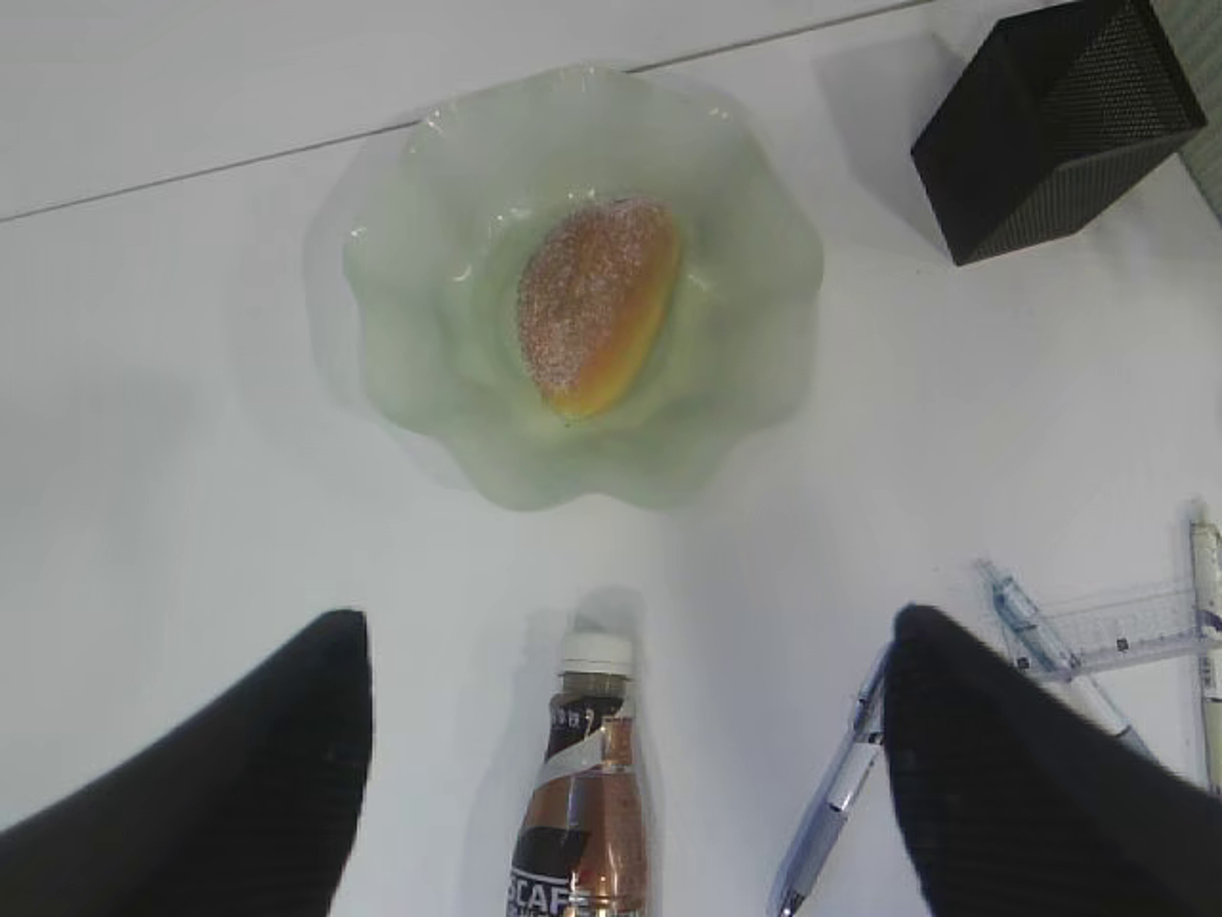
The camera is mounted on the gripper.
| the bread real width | 7 cm. |
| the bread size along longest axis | 10 cm. |
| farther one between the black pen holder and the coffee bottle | The black pen holder. |
